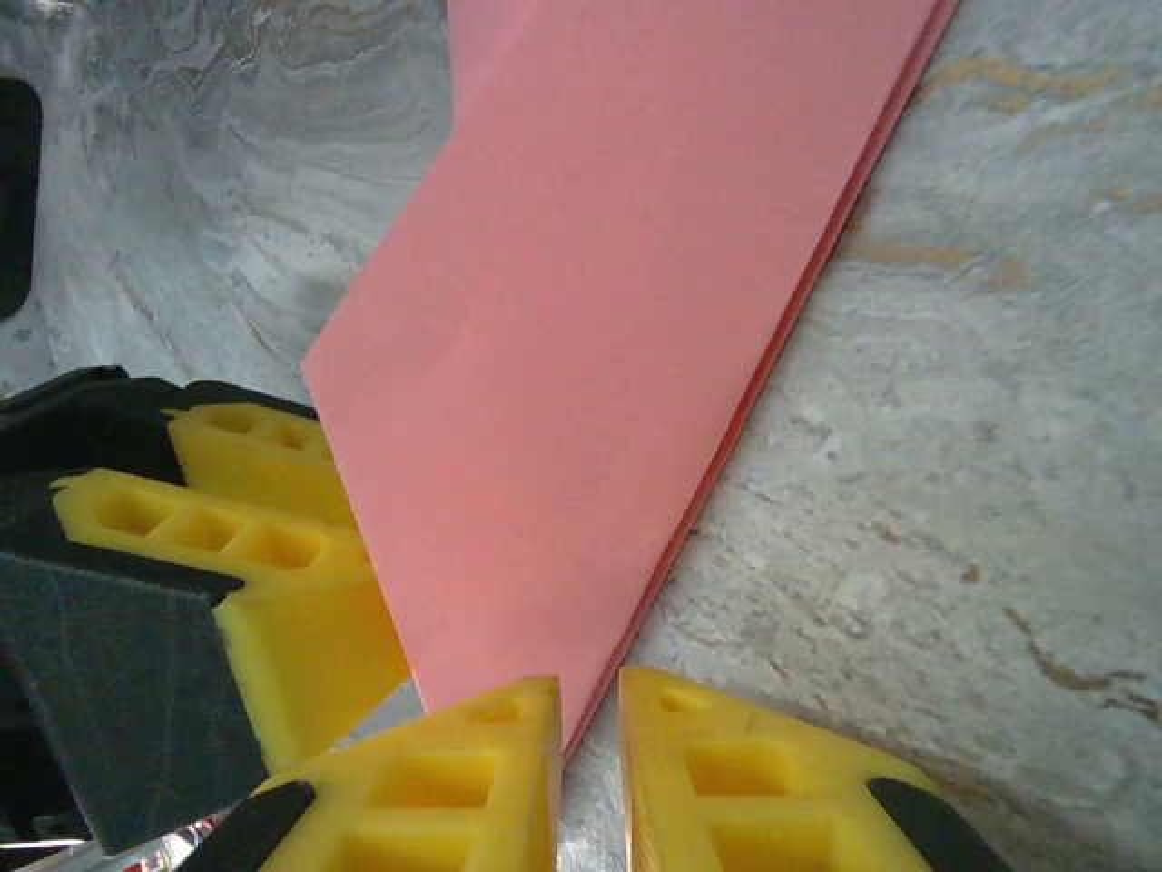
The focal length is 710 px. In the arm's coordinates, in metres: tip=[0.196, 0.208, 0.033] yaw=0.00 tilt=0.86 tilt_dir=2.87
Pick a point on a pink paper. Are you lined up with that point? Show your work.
Pink paper: pixel (551, 313)
Going straight down, the gripper lands at: (693, 648)
Offset right in the image ≈ -0.019 m
Offset up in the image ≈ 0.050 m
Image right, in the arm's axes = (cos(yaw), sin(yaw)) = (cos(0.00), sin(0.00)) = (1.000, 0.000)
Image up, in the arm's axes = (-sin(yaw), cos(yaw)) = (0.000, 1.000)
Move = offset right × image right + offset up × image up = -0.019 × (1.000, 0.000) + 0.050 × (0.000, 1.000) = (-0.019, 0.050) m
Target = tip + move = (0.196, 0.208) + (-0.019, 0.050) = (0.177, 0.258) m
Distance to move = √((-0.019)² + 0.050²) = 0.053 m
Lined up (within 0.02 m)? 0.053 ≥ 0.02, so no
